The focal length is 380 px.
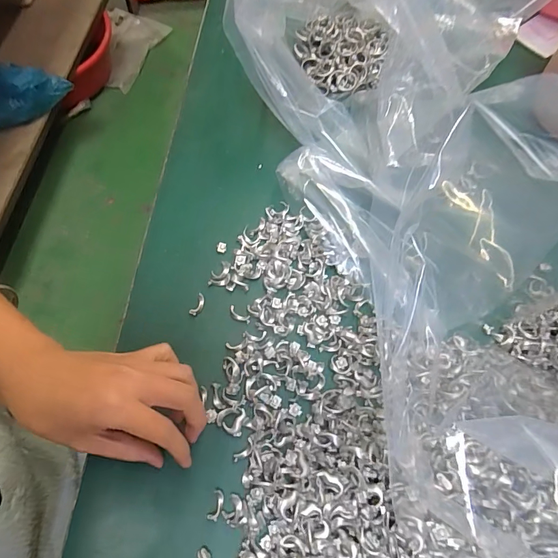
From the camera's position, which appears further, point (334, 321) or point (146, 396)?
point (334, 321)

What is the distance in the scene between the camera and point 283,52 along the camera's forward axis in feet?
1.064

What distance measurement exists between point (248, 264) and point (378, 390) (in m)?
0.146

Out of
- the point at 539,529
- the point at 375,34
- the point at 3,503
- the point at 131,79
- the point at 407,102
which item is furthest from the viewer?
the point at 131,79

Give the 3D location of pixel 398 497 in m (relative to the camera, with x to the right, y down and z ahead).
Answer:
(0.076, 0.144, 0.268)

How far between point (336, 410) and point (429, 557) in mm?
99

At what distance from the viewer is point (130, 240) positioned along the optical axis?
1041 mm

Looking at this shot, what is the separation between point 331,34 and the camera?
1.406ft

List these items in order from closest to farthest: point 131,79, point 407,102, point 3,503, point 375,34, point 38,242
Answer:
point 3,503 < point 407,102 < point 375,34 < point 38,242 < point 131,79

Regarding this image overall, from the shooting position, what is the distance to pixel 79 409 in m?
0.220

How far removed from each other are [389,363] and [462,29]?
1.204ft

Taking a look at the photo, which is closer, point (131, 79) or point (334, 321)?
point (334, 321)

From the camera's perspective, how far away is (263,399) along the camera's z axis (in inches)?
11.57

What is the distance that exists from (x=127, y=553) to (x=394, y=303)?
0.852 feet

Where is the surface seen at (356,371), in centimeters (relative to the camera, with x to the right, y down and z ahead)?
(5.8, 7.3, 31.3)

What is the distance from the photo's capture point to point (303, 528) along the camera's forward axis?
0.877 ft

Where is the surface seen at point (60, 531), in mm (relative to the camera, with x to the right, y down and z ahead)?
(-192, 219, 316)

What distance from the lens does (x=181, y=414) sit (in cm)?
25.8

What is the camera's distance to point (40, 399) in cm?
22.3

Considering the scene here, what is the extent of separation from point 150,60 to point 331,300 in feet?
4.625

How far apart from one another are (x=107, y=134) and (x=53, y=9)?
1.362ft

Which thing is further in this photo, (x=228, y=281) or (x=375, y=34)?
(x=375, y=34)

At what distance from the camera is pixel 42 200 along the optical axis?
43.47 inches
